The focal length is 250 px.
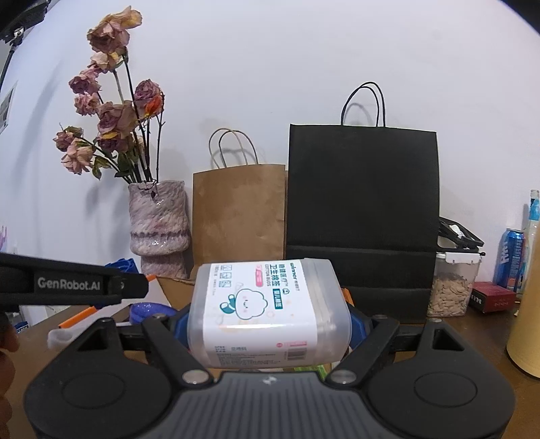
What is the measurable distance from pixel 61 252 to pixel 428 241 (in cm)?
112.9

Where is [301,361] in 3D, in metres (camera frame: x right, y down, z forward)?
(0.014, 0.055, 0.108)

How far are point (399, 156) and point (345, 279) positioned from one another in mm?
216

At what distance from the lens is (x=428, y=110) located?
397 millimetres

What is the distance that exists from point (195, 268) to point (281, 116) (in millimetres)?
367

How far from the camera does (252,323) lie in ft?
0.349

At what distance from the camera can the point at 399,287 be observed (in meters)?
0.366

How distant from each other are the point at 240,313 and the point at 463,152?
0.563m

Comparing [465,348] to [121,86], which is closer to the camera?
[465,348]

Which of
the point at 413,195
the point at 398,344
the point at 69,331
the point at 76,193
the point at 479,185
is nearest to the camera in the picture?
the point at 398,344

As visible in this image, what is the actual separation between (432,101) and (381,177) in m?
0.269

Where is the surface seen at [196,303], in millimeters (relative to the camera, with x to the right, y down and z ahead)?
(-35, 28, 114)

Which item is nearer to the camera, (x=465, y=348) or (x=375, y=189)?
(x=465, y=348)

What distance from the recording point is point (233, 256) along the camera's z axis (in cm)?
46.3

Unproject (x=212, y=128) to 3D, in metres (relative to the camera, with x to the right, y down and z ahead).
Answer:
(-0.130, -0.257, 0.506)

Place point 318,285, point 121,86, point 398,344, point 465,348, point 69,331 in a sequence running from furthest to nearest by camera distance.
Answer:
1. point 121,86
2. point 69,331
3. point 318,285
4. point 398,344
5. point 465,348

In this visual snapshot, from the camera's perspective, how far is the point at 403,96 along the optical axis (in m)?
0.404

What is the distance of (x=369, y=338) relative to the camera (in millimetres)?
76

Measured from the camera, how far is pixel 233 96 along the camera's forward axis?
482 mm

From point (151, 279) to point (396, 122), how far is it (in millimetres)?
555

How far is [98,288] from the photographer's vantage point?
0.316 feet

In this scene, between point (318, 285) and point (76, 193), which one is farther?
point (76, 193)

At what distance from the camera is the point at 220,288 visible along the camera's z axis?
0.121m
